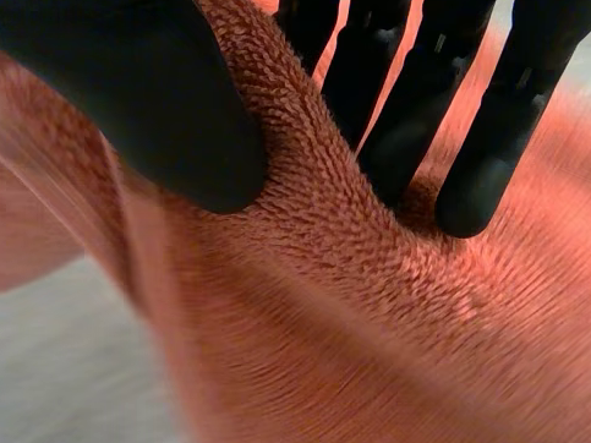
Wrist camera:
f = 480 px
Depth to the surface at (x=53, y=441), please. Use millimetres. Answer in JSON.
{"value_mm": 501}
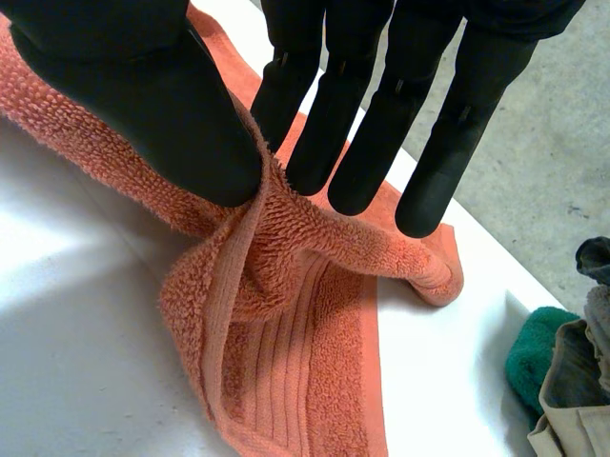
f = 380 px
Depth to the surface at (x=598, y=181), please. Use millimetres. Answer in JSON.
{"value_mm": 512}
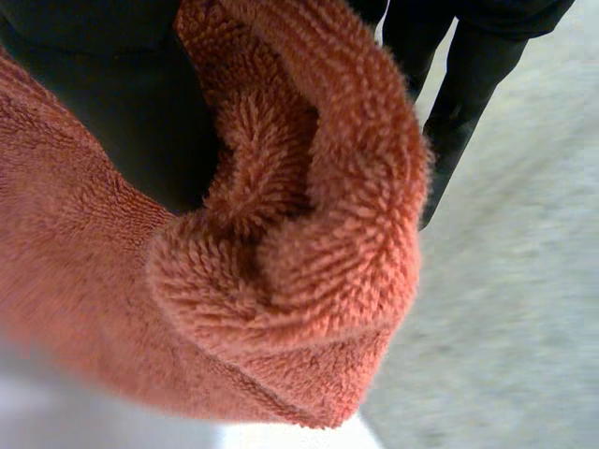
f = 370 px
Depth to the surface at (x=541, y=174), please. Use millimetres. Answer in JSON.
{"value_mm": 563}
